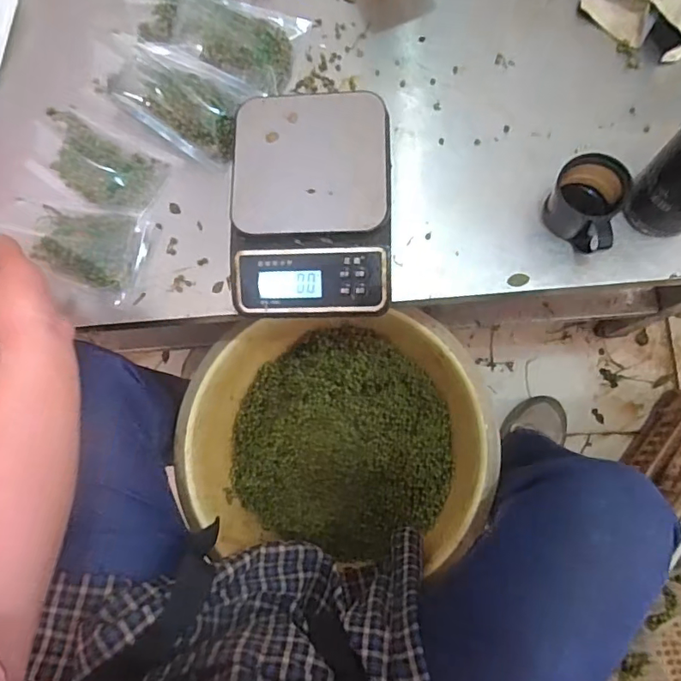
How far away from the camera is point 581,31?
1.781 feet

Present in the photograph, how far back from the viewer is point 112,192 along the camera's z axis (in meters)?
0.531

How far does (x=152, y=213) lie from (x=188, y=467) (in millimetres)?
291

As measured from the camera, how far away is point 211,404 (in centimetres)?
63.0

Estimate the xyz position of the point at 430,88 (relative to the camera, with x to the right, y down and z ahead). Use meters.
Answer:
(0.096, -0.269, 0.541)

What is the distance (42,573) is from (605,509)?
420mm

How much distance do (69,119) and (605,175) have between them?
543 millimetres

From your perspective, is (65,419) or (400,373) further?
(400,373)

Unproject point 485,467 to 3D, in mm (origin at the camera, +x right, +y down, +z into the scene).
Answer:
(164, 144, 575)

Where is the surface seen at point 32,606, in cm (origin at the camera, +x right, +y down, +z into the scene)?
(-21.1, 18.2, 34.8)

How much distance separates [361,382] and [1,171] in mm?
620

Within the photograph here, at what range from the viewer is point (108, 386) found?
0.481 meters

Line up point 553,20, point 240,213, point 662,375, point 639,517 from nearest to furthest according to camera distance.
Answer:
point 639,517 < point 240,213 < point 553,20 < point 662,375

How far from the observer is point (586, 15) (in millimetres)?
545

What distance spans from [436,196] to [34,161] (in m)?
0.421

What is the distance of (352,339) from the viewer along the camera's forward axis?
0.670 meters

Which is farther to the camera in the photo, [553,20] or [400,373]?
[400,373]

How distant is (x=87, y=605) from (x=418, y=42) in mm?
640

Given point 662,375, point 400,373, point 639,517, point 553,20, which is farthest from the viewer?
point 662,375

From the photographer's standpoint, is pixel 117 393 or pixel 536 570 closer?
pixel 536 570

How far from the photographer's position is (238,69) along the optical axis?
550 millimetres

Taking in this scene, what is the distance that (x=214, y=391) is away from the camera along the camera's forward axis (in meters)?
0.629

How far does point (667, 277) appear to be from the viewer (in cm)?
47.8
